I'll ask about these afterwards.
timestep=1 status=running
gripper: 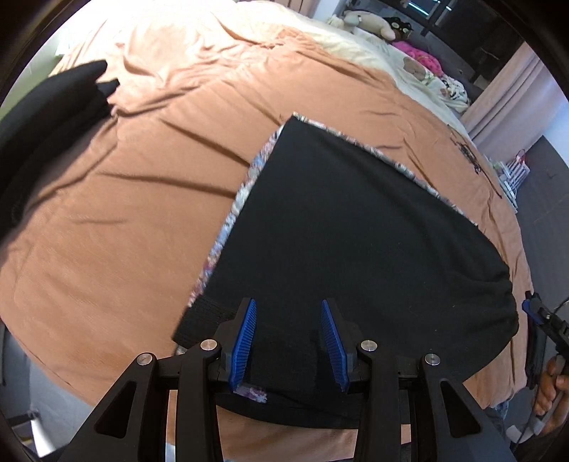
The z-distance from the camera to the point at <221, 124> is 22.3 cm.
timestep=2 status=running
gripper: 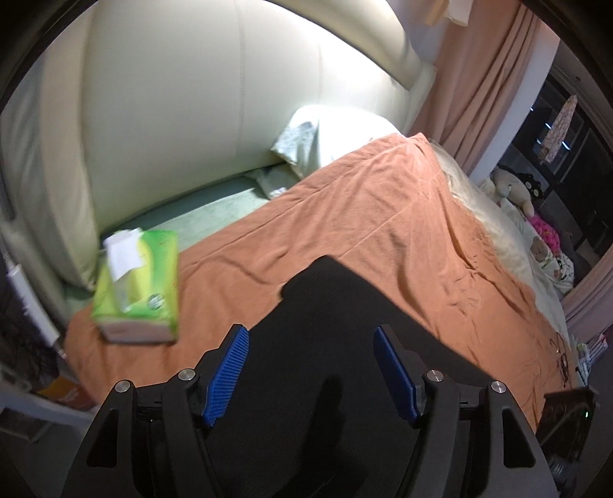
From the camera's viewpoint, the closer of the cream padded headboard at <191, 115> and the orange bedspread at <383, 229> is the cream padded headboard.
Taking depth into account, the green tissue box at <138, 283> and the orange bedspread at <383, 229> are 36.8 cm apart.
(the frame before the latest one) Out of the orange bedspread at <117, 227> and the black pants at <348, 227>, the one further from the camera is the black pants.
